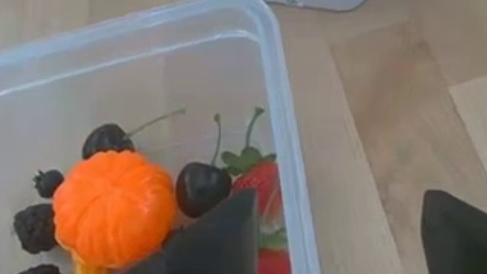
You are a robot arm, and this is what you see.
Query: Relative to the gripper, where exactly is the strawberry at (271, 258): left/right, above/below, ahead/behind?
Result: 1.9 centimeters to the left, 5.7 centimeters down, 7.5 centimeters forward
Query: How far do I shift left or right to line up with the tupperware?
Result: 13.9 centimeters to the left
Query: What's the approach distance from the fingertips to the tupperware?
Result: 12.0 centimeters
